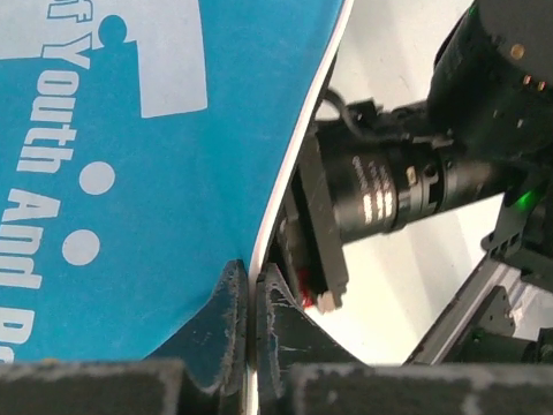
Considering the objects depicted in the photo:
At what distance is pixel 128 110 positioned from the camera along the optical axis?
0.178 meters

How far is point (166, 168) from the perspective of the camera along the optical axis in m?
0.167

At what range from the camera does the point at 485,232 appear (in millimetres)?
601

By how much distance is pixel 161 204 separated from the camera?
165mm

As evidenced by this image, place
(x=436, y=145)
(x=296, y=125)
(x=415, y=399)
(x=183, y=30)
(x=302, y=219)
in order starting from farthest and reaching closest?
(x=436, y=145) → (x=302, y=219) → (x=183, y=30) → (x=296, y=125) → (x=415, y=399)

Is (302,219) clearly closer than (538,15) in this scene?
No

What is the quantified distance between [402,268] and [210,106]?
360mm

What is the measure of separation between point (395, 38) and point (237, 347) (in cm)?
45.3

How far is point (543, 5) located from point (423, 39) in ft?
1.214

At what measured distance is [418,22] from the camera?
50.8 cm

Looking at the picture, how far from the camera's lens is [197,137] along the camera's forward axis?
0.164m

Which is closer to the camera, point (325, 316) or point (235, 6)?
point (235, 6)

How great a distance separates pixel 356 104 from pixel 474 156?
2.39 inches

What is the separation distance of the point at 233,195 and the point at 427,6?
1.500ft

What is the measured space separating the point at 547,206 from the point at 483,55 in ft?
0.268

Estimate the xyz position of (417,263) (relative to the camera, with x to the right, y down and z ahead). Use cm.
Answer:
(14.0, 5.6, 49.8)

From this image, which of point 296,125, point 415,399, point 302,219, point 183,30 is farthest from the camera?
point 302,219

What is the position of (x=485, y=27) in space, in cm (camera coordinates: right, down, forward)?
(6.7, -5.8, 16.1)

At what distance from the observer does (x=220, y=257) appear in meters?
0.150

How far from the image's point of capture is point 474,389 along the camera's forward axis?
3.3 cm

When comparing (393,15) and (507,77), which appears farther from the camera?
(393,15)

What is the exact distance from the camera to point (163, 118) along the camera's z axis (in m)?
0.171

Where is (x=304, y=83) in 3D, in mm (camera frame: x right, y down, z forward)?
(8, -37, 150)
